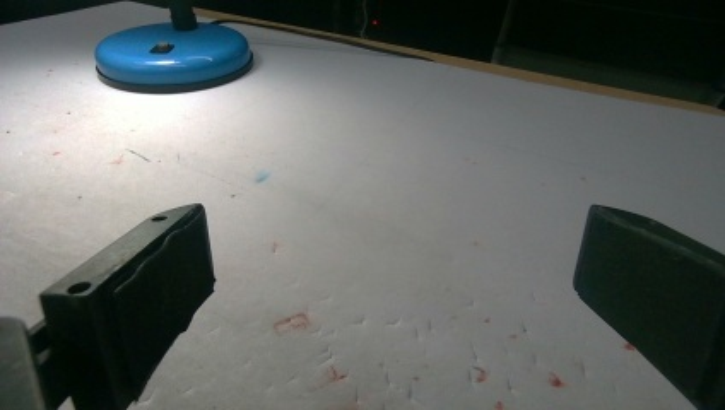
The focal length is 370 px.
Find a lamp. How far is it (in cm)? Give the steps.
Pixel: (182, 55)
Opposite edges: (98, 46), (247, 46)
Size in pixels = 247 - 98 = 149 px
Real size ≈ 13.0 cm
Distance from the camera = focal length · real size / size in pixels = 370 · 13.0 / 149 = 32.3 cm
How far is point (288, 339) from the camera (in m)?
0.144
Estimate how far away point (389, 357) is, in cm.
14.0
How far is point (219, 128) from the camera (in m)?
0.272
